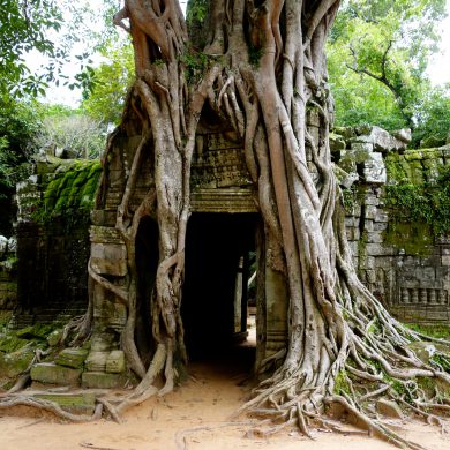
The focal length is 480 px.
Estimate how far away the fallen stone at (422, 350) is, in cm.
528.5
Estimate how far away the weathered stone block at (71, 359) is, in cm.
539.1
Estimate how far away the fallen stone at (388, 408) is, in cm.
436.7
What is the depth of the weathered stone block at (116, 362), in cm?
516.8
